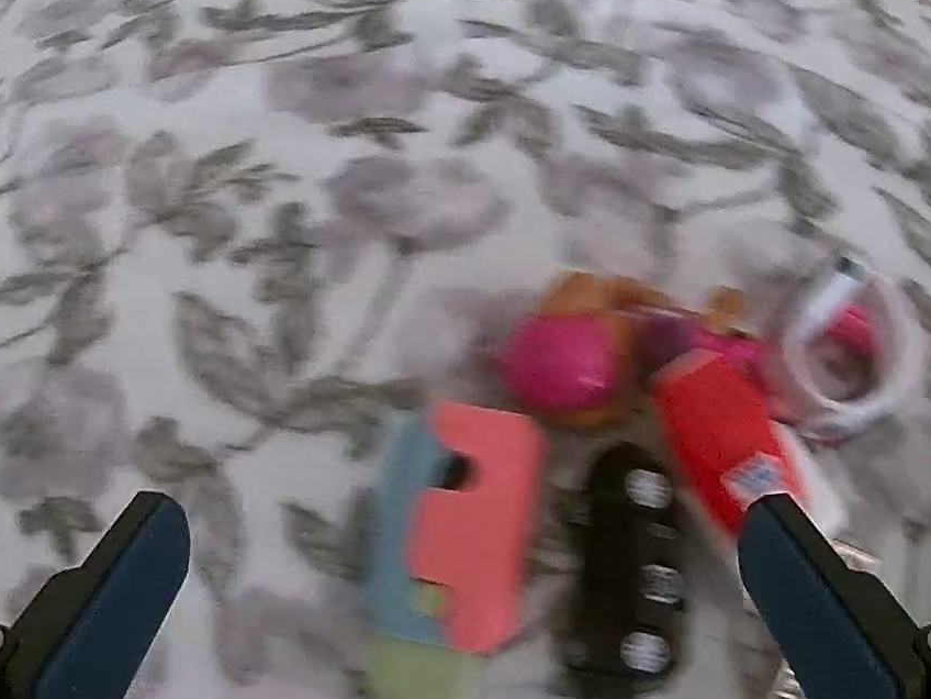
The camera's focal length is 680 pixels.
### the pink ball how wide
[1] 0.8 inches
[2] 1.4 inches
2

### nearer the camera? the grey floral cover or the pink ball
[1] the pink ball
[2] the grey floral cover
1

